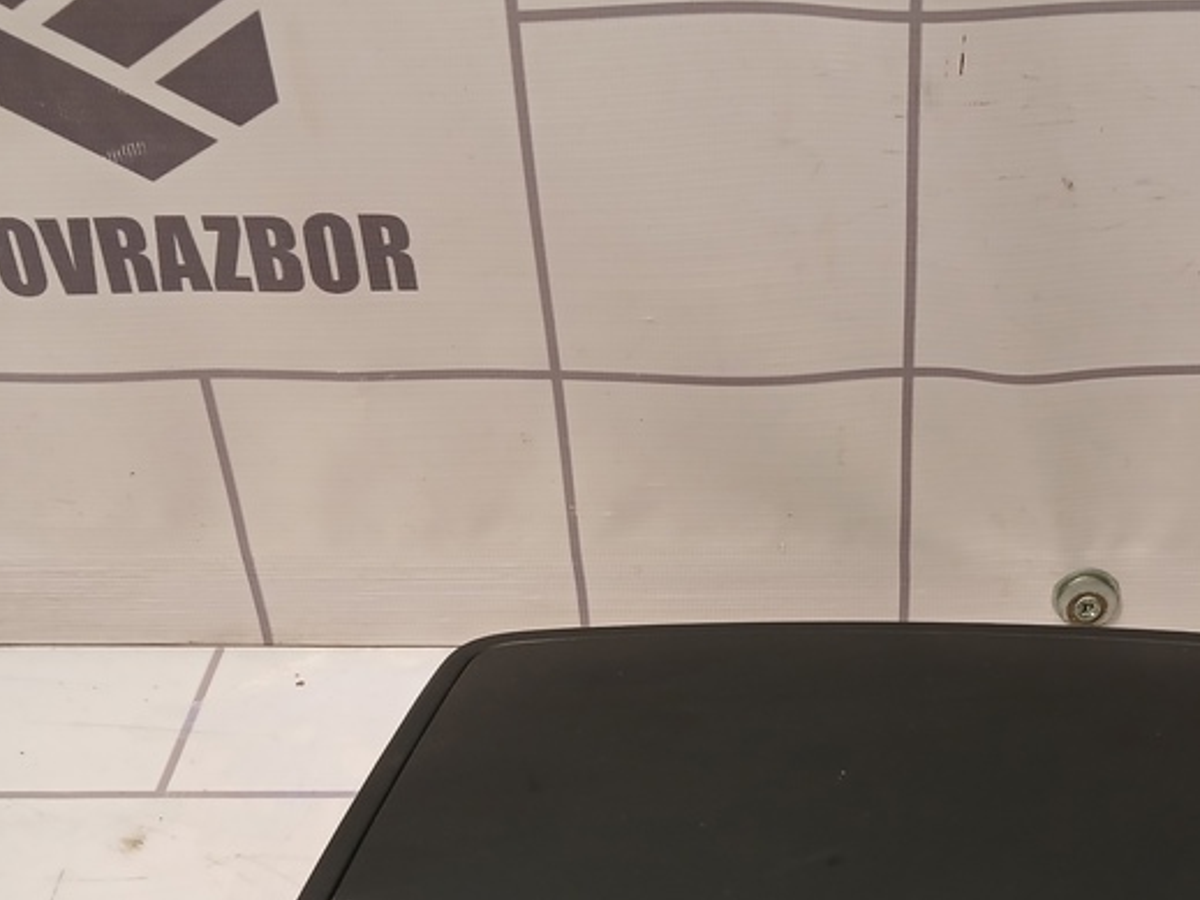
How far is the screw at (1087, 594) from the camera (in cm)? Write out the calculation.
Edges: (1052, 599), (1121, 598)
True size ≈ 2.1 cm
Size in pixels = sqrt((1121 - 1052)^2 + (599 - 598)^2) = 69 px
Focal length ≈ 1850 px
Distance from the camera = focal length * true size / size in pixels = 1850 * 2.1 / 69 = 56.3 cm
